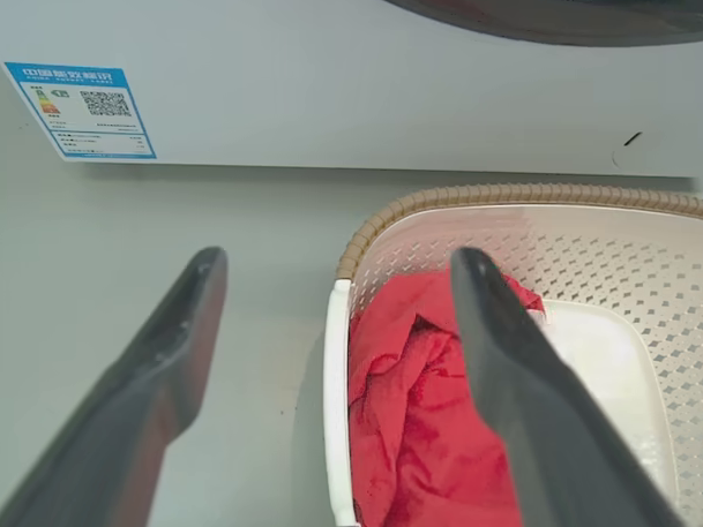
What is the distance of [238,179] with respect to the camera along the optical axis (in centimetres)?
48.2

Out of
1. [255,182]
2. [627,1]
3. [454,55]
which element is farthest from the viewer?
[255,182]

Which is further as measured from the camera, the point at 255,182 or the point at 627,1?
the point at 255,182

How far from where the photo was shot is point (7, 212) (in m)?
0.434

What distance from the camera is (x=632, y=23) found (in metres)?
0.271

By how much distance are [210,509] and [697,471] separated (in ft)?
1.106

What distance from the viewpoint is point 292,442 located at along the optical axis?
1.332 feet

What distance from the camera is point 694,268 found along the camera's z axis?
386 millimetres

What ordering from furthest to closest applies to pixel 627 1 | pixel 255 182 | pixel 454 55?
pixel 255 182, pixel 454 55, pixel 627 1

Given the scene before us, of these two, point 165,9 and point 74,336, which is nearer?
point 165,9

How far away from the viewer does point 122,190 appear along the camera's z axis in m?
0.459

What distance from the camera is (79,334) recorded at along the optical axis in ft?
1.351

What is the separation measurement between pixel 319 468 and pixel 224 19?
0.987 feet

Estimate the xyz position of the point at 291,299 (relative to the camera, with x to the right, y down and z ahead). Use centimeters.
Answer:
(-4.7, 2.8, 44.8)

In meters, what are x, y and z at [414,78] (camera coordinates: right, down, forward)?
(0.041, -0.118, 0.356)

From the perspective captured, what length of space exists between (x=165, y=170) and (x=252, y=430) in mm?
228

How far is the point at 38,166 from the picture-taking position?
45.3 cm

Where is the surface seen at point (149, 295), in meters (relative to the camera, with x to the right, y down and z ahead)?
(-0.155, 0.025, 0.432)

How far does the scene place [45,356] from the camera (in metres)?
0.402

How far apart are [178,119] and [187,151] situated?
42 millimetres

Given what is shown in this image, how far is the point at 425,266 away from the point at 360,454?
13.2 centimetres

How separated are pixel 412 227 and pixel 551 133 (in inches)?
6.54
